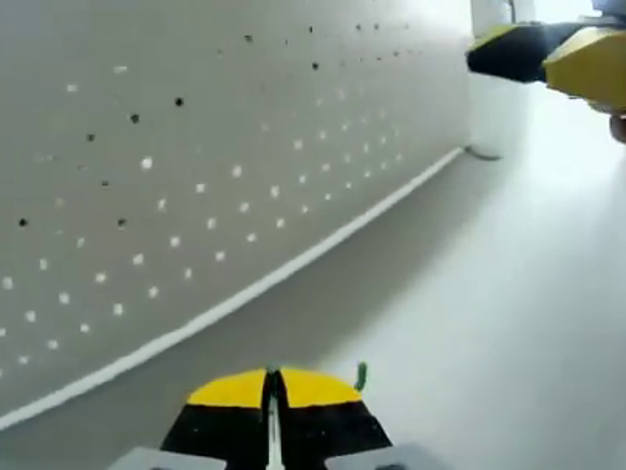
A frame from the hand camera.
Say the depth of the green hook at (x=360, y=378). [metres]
about 0.179 metres

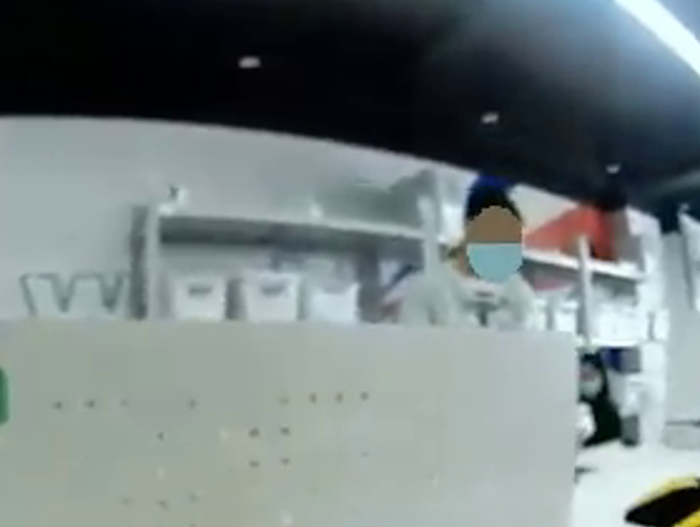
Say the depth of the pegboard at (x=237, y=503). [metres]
about 0.386 metres

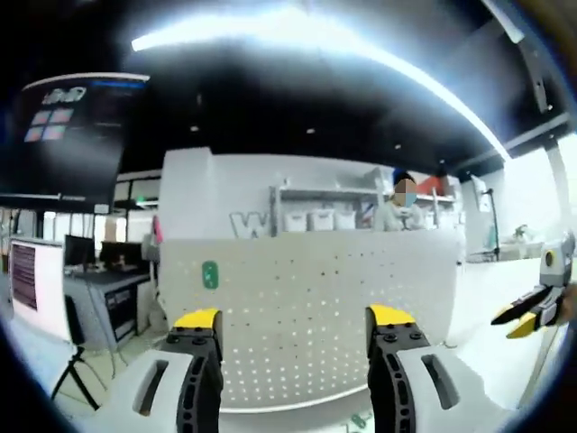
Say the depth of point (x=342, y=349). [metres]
about 0.298 metres

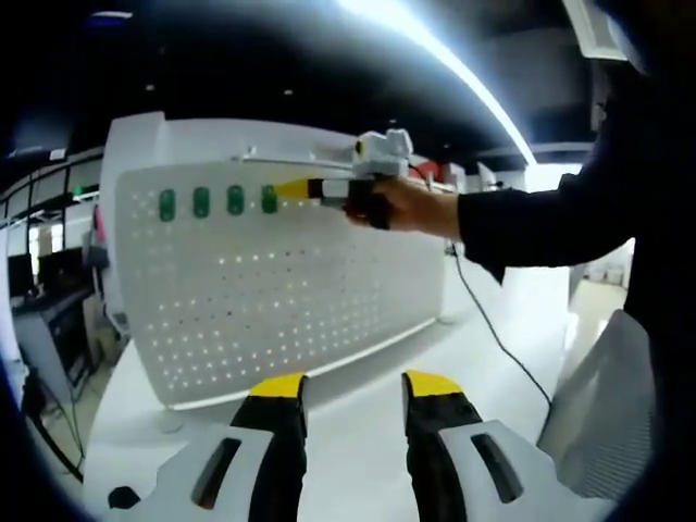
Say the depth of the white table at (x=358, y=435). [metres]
about 0.248 metres

